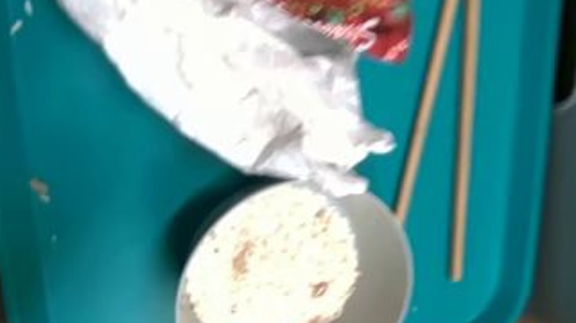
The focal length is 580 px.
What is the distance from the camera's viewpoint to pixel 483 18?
0.331m

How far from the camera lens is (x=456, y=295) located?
14.64 inches

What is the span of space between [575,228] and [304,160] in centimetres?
19.9

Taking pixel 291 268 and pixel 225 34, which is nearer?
pixel 225 34

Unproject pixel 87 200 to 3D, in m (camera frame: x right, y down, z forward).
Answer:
(-0.094, 0.018, 0.286)

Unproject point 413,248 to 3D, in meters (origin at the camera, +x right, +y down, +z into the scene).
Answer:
(0.078, 0.054, 0.353)

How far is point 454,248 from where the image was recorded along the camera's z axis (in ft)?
1.170

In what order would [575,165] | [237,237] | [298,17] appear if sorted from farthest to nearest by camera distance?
[575,165]
[237,237]
[298,17]

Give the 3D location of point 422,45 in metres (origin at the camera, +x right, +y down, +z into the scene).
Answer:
(0.076, -0.065, 0.323)

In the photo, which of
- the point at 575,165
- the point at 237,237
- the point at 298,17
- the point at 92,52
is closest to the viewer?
the point at 298,17

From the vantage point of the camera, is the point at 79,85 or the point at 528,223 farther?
the point at 528,223

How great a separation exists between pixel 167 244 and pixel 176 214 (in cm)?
1.6

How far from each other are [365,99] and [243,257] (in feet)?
0.351

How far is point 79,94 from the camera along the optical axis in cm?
27.5

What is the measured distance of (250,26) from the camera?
0.845 feet

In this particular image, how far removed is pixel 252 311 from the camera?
1.009ft

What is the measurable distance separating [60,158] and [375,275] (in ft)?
0.557

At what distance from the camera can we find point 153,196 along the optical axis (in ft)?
0.970

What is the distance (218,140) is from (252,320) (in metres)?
0.104

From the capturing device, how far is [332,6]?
251 millimetres

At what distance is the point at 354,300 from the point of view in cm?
32.7

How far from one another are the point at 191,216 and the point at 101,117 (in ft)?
0.214

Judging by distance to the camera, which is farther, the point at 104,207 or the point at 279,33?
the point at 104,207
